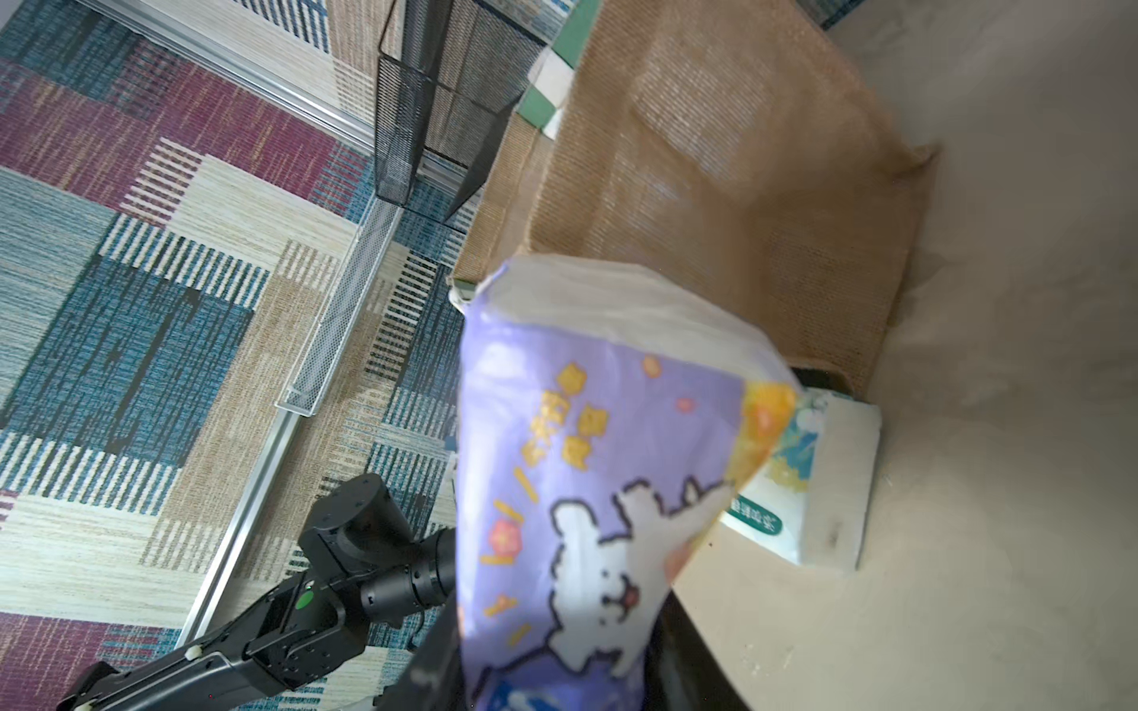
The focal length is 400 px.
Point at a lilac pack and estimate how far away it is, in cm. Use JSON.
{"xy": [626, 396], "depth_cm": 5.9}
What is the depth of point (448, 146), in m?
0.768
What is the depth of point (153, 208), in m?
0.648
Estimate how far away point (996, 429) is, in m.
0.195
